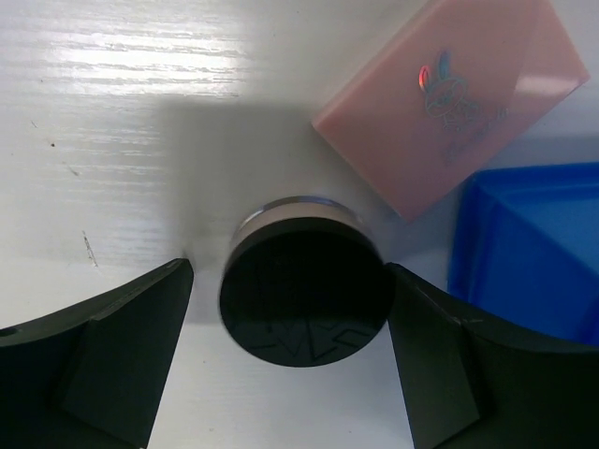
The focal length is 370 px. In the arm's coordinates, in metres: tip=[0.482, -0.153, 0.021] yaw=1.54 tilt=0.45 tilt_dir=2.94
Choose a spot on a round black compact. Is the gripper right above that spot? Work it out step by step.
Round black compact: at (304, 299)
Going straight down, the gripper lands at: (284, 269)
Offset right in the picture ≈ 0.006 m
Offset up in the picture ≈ -0.001 m
Picture right, in the arm's axes = (cos(yaw), sin(yaw)) = (cos(1.54), sin(1.54)) = (0.031, 1.000)
Picture up, in the arm's axes = (-sin(yaw), cos(yaw)) = (-1.000, 0.031)
Move = offset right × picture right + offset up × picture up = 0.006 × (0.031, 1.000) + (-0.001) × (-1.000, 0.031) = (0.001, 0.006) m
Target = tip + move = (0.482, -0.153) + (0.001, 0.006) = (0.483, -0.147) m
Distance to move = √(0.001² + 0.006²) = 0.006 m
Lined up (within 0.02 m)? 0.006 < 0.02, so yes
